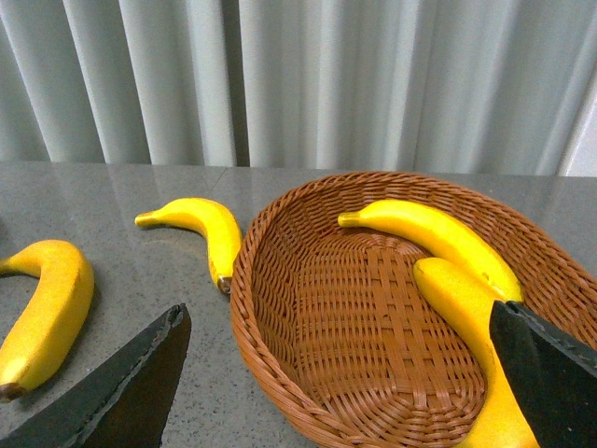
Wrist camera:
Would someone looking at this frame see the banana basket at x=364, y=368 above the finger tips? No.
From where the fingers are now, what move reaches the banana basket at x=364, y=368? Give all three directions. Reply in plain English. 1.5 inches right, 5.9 inches down and 4.1 inches forward, gripper frame.
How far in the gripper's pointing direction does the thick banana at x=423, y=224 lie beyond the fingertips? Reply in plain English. Approximately 9.9 inches.
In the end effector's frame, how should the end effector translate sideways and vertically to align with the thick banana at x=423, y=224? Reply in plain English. Aligning the claw with the thick banana at x=423, y=224 in the gripper frame takes 4.6 inches right and 4.5 inches down.
